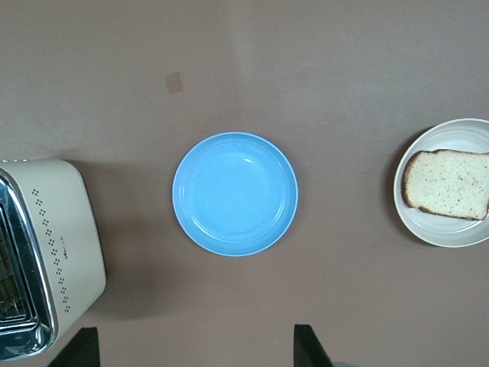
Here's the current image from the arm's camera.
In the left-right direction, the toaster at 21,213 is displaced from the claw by 22.1 cm to the left.
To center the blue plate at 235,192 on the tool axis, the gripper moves 3.5 cm to the right and 5.5 cm up.
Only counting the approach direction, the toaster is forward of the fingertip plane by 22.2 cm.
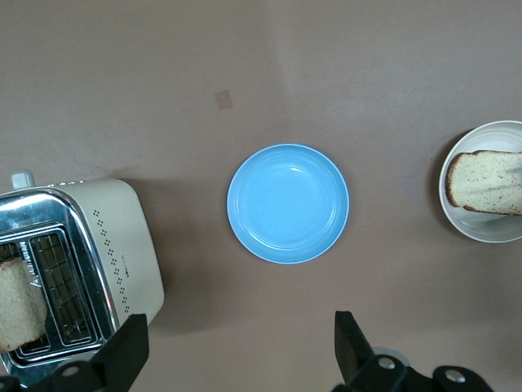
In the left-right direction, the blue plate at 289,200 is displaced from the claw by 5.2 cm to the right.
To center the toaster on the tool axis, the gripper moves 20.4 cm to the left and 0.3 cm up.
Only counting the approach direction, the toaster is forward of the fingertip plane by 20.2 cm.
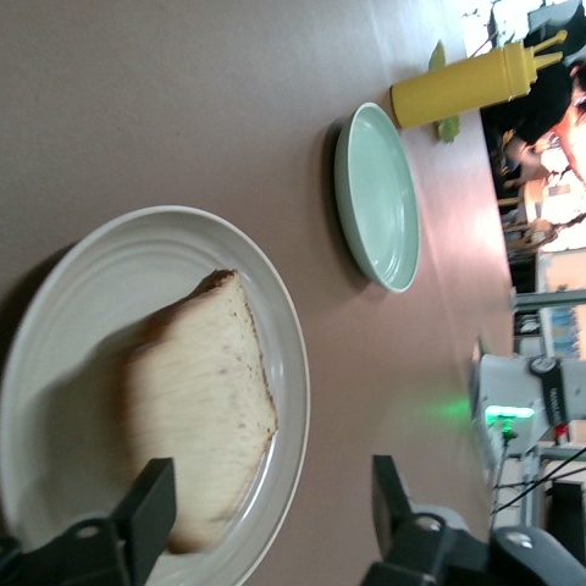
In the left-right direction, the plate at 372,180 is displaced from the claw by 8.5 cm to the right.
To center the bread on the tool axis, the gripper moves 3.6 cm to the left and 1.5 cm up.
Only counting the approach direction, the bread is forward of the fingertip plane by 3.7 cm.
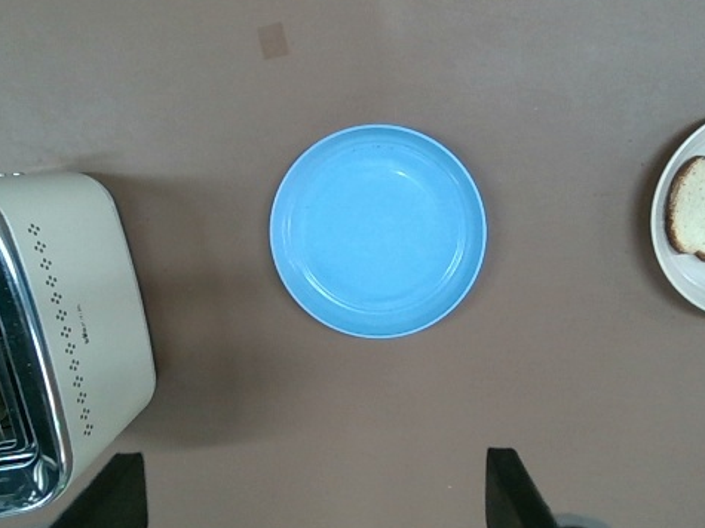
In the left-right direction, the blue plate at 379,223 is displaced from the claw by 3.1 cm to the right.
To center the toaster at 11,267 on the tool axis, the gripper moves 22.6 cm to the left and 2.7 cm up.
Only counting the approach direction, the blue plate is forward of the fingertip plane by 38.5 cm.
